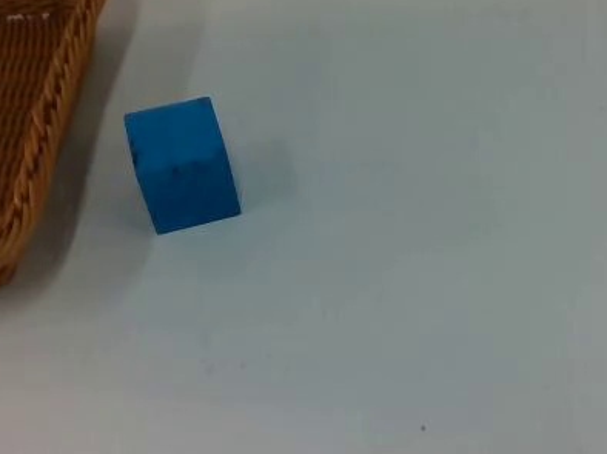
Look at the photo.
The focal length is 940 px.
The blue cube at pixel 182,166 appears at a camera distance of 500 millimetres.
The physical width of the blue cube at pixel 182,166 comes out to 49 millimetres.
